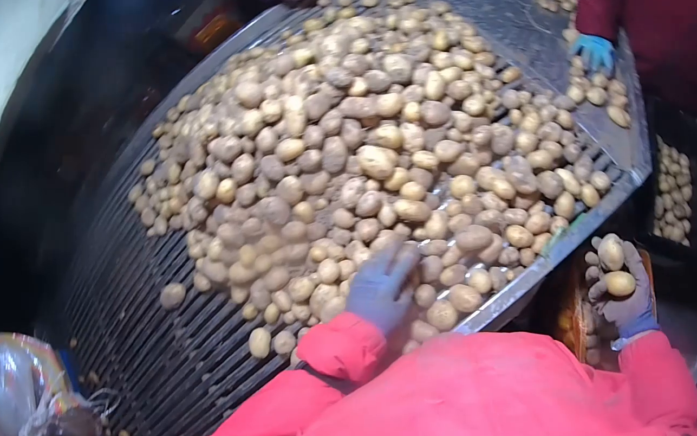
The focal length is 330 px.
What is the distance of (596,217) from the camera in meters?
0.45

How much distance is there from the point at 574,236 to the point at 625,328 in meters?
0.17

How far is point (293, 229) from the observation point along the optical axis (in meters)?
0.57

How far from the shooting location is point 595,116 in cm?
54.4

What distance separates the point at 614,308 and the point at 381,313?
1.155ft

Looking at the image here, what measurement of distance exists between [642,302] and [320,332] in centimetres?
46.1

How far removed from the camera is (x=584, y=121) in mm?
549

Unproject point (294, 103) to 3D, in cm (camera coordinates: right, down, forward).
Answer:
(-9.1, -18.7, 51.5)

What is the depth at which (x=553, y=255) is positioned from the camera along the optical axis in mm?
449

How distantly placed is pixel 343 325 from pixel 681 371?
0.47 metres

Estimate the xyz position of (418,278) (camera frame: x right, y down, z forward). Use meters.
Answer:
(0.112, 0.098, 0.526)

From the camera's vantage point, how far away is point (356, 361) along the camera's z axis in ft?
1.21

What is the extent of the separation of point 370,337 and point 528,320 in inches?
25.70

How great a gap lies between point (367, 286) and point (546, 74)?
2.001 feet

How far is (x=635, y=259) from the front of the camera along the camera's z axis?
0.34 meters

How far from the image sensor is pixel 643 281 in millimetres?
328

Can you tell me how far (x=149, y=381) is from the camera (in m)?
0.70

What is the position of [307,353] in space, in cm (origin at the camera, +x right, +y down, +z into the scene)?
(-5.4, 16.2, 37.9)
